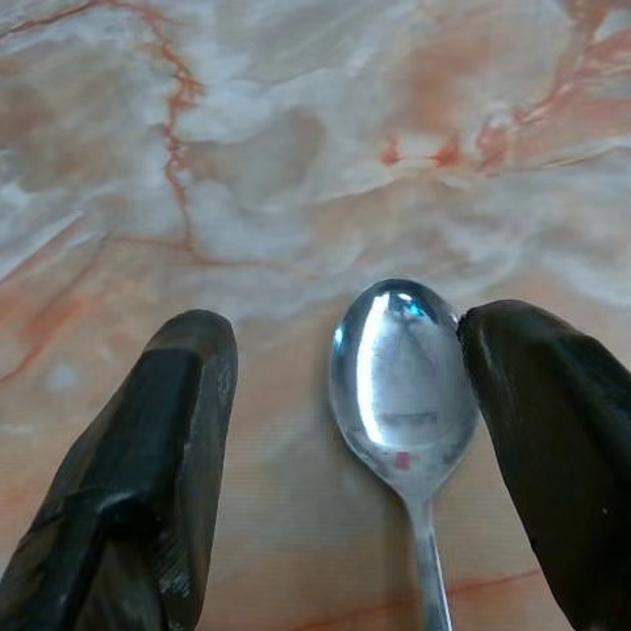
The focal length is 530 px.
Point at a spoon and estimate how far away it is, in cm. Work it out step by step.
Pixel: (401, 397)
Edge pixels: (376, 285), (441, 572)
Size in pixels = √((441 - 376)² + (572 - 285)²) = 294 px
True size ≈ 7.7 cm
Distance = focal length · true size / size in pixels = 530 · 7.7 / 294 = 13.9 cm
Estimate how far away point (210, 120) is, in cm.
25.6
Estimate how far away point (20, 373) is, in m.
0.193
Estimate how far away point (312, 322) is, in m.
0.177
